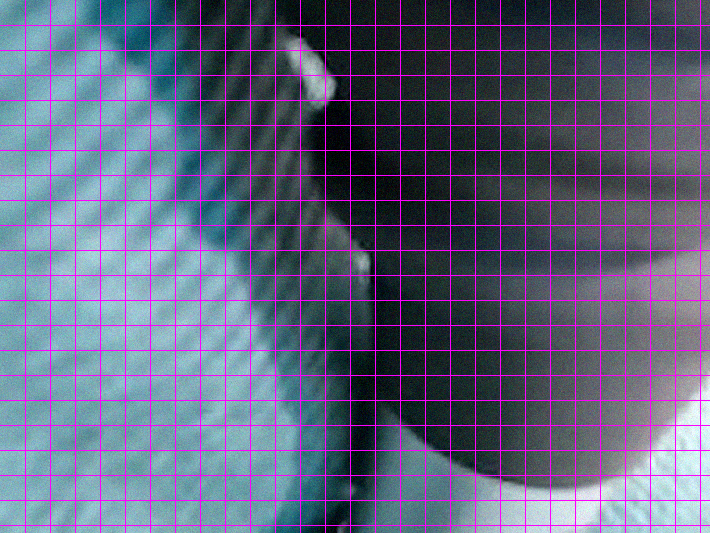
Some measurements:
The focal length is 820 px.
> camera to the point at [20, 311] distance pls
Somewhere near 0.070 m.
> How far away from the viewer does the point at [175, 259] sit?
0.078 m or so.
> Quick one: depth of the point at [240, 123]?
Approximately 0.084 m.
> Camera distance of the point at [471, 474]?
I'd estimate 0.082 m.
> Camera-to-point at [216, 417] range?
0.081 m or so.
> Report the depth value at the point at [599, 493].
It's about 0.086 m away.
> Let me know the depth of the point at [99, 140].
It's 0.075 m away.
